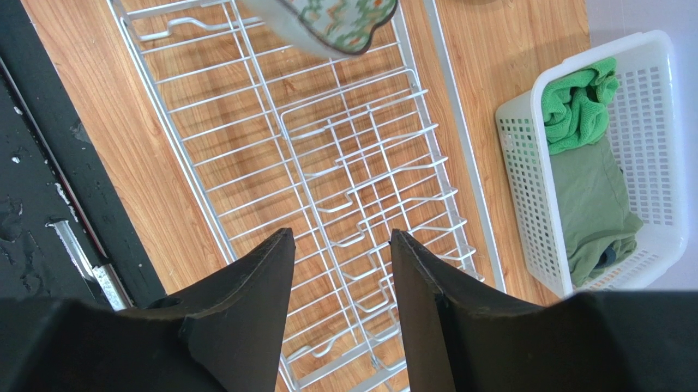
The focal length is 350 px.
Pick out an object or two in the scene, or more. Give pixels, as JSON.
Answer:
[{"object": "bowl", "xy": [328, 20]}, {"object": "bare rack wires", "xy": [328, 164]}]

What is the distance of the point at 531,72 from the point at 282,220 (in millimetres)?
429

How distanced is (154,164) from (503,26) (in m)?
0.489

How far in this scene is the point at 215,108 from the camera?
14.59 inches

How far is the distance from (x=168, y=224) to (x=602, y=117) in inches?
22.99

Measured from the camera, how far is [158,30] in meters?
0.343

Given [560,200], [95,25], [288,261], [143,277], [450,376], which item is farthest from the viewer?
[560,200]

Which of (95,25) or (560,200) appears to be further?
(560,200)

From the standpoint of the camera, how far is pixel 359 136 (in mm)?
433

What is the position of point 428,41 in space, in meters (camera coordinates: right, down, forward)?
(0.109, -0.199, 0.454)

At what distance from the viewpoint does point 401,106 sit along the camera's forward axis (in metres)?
0.452

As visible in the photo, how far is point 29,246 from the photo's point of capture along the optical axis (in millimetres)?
323

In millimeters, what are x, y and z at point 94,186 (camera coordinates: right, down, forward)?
(-251, -8, 349)

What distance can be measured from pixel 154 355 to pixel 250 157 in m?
0.355

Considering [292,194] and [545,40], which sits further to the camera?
[545,40]

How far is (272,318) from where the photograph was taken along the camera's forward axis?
10.6 cm

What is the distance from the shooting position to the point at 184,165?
0.368 meters

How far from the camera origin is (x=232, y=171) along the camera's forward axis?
38.4 cm
